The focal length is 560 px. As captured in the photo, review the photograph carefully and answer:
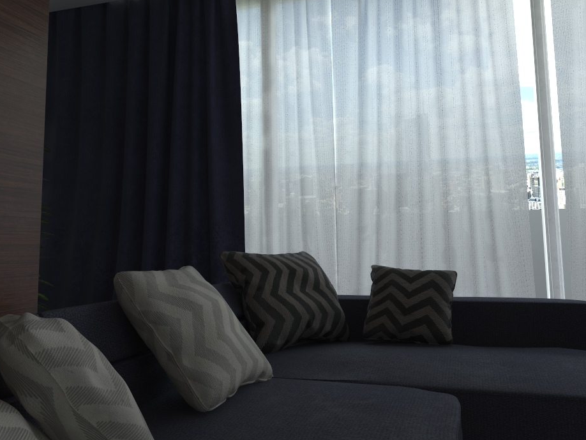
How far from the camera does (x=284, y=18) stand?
3.68 metres

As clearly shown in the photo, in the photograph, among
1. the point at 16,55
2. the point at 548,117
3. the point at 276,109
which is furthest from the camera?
the point at 276,109

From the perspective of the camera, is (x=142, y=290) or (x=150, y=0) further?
(x=150, y=0)

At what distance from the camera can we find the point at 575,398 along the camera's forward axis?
1777 millimetres

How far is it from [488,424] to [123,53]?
3.38 m

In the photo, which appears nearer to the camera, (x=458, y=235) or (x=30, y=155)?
(x=30, y=155)

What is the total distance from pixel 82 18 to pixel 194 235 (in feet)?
6.12

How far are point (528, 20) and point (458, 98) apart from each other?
633 mm

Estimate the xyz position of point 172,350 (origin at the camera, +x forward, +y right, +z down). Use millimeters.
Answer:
(1568, -332, 357)

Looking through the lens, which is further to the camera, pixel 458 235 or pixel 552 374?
pixel 458 235

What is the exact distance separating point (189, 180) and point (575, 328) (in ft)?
7.85

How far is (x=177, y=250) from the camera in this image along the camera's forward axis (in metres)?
3.76

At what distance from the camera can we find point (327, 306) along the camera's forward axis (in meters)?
2.64

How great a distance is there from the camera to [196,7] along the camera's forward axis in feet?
12.5

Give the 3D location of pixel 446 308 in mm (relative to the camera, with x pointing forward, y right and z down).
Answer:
(2573, 685, 391)

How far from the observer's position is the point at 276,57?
3.74 meters

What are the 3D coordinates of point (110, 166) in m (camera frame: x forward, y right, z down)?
(3.93, -1.29, -0.38)

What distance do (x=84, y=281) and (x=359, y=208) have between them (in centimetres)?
201

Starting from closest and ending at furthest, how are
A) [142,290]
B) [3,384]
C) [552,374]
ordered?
[3,384]
[142,290]
[552,374]

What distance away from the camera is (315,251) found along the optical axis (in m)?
3.58

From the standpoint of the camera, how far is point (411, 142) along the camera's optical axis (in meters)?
3.45

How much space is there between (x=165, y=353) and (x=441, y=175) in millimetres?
2236

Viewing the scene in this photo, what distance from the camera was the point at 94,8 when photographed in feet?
13.2
